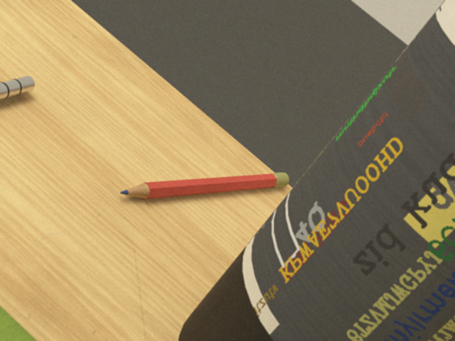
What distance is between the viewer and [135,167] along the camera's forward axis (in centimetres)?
32.0

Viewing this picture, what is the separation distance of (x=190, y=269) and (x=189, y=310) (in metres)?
0.022

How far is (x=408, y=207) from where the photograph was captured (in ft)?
0.623

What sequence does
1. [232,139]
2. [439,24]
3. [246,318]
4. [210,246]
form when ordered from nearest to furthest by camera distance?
1. [439,24]
2. [246,318]
3. [210,246]
4. [232,139]

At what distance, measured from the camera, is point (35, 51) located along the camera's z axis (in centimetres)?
34.5

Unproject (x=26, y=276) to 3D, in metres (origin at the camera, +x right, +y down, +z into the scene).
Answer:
(-0.062, 0.033, 0.240)

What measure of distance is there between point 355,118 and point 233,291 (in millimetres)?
64

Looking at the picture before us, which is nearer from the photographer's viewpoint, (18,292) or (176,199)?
(18,292)

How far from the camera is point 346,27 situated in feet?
13.676

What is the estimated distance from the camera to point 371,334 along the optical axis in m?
0.202

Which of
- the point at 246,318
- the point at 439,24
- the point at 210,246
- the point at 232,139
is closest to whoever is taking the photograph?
the point at 439,24

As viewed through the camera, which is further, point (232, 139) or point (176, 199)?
point (232, 139)

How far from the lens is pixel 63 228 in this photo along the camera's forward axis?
0.876ft

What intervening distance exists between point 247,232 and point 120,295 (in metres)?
0.086

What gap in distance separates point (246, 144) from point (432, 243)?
227.3 cm

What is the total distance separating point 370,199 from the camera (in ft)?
0.645

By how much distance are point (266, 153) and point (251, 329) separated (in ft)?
7.460

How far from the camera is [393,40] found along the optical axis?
4.531 meters

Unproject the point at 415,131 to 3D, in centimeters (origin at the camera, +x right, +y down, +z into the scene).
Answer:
(4.6, -0.9, 18.9)

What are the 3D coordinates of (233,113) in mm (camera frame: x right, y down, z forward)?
(20, -190, 2579)

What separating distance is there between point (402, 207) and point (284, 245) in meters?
0.041

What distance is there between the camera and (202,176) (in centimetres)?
34.5

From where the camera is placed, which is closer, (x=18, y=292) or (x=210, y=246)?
(x=18, y=292)
